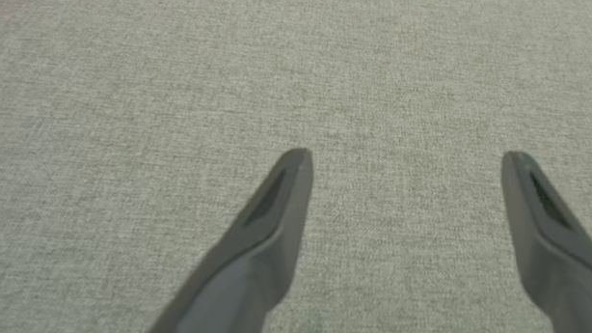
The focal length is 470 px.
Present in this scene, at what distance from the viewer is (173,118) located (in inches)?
7.69

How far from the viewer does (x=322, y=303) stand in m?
0.151

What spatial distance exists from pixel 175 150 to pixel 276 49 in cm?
7.0

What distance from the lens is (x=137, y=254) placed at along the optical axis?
6.38 inches

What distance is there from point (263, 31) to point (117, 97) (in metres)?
0.072

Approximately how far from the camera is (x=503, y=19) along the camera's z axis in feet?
0.808

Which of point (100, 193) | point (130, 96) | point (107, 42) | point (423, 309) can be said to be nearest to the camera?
point (423, 309)

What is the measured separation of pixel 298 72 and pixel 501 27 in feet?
0.395

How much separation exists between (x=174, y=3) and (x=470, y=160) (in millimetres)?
165

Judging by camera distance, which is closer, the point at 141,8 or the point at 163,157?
the point at 163,157

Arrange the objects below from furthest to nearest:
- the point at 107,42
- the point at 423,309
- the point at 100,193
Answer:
the point at 107,42, the point at 100,193, the point at 423,309

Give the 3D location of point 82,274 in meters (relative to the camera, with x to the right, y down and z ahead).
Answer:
(-0.064, 0.033, 0.159)

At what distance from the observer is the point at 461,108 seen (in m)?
0.200

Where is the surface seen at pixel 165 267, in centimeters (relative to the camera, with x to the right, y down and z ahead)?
(-4.0, 3.1, 15.9)

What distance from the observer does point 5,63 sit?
0.215m

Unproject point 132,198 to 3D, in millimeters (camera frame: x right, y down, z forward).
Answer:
(-54, 10, 174)

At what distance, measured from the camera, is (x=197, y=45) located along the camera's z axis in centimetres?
22.3

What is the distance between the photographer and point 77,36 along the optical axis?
22.7 centimetres

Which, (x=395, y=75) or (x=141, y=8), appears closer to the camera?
(x=395, y=75)

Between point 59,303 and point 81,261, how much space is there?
0.044 feet

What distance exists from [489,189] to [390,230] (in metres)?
0.045

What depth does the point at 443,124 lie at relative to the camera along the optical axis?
0.633ft
